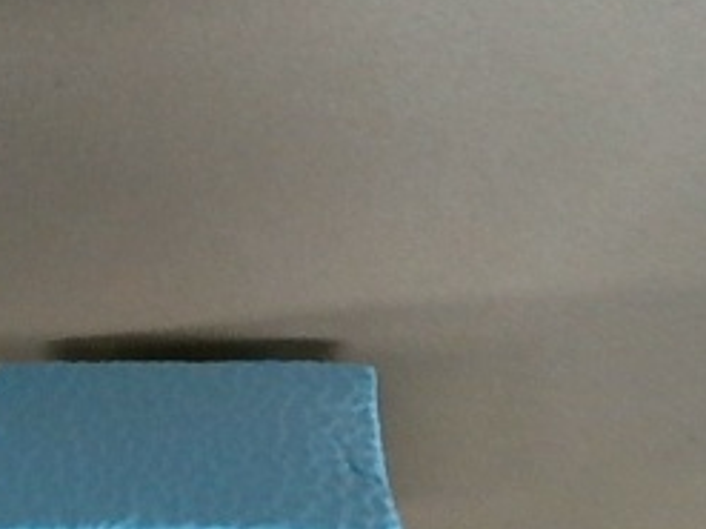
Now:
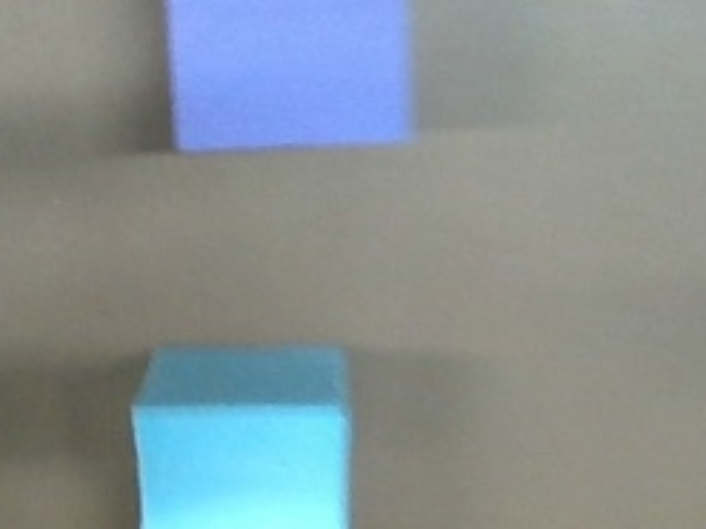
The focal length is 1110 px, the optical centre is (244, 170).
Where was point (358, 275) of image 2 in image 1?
[382, 58]
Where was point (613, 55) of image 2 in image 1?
out of view
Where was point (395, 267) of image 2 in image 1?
[463, 41]
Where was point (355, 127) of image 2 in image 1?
out of view
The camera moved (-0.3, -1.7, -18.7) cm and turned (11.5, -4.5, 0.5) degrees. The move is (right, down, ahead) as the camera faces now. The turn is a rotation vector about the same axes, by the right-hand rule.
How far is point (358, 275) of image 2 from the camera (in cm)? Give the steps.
In image 1: (382, 58)
Lens distortion: small
Without the rotation = (382, 58) rotated by (-11.5, 4.5, -0.5) degrees = (472, 280)
Disparity in x = 472 - 358 = 114 px
Pixels from centre = 472 - 244 = 228 px
Depth = (focal length · move right - pixels from centre · move ahead) / disparity = (1110 · (-0.3) - 228 · (-18.7)) / 114 = (-333 - (-4263.6)) / 114 = 3930.6 / 114 = 34.5 cm
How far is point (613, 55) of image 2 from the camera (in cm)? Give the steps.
In image 1: out of view, so can't triangulate
Estimated depth ≈ 32.9 cm
